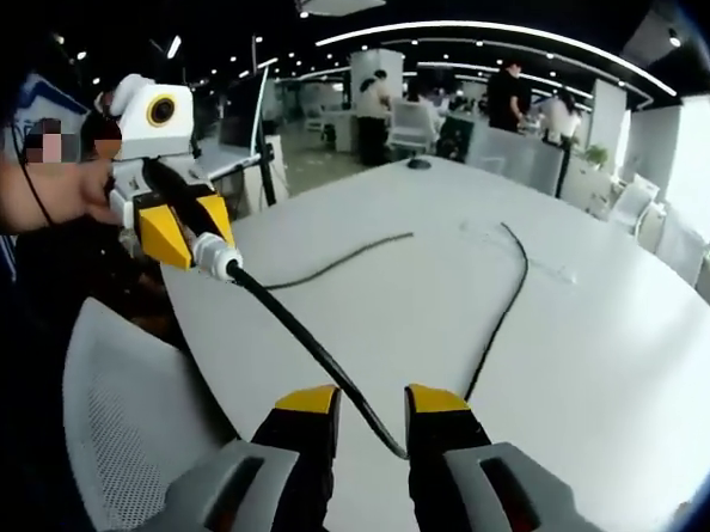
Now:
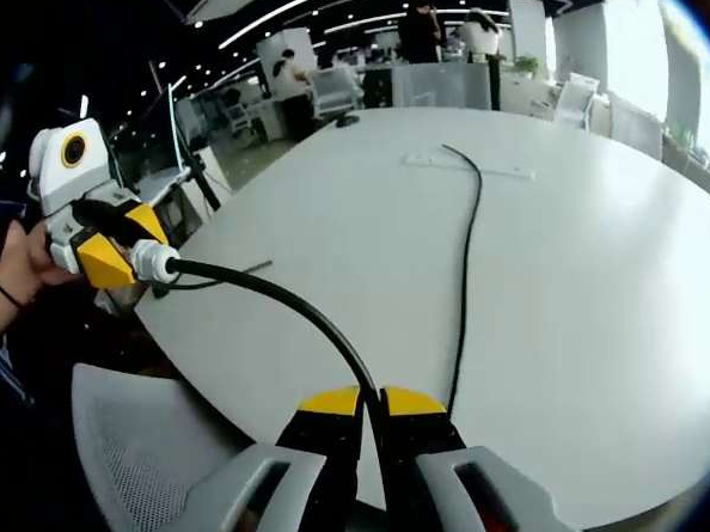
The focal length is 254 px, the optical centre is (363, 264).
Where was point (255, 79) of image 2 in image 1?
[340, 86]
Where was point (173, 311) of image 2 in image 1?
[200, 286]
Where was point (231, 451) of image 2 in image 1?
[213, 439]
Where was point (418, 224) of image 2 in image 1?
[459, 295]
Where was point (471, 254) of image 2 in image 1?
[496, 340]
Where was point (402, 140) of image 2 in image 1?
[465, 203]
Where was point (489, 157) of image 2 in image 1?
[540, 248]
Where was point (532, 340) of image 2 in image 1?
[521, 433]
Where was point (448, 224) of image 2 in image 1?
[485, 304]
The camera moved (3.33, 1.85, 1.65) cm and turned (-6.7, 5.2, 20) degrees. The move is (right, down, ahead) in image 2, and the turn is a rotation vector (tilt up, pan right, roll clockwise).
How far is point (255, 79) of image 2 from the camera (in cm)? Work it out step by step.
Same point in image 1: (340, 86)
Lens distortion: too large to triangulate
Depth ≈ 405.4 cm
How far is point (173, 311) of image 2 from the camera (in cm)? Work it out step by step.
Same point in image 1: (200, 286)
Lens distortion: too large to triangulate
Depth ≈ 36.9 cm
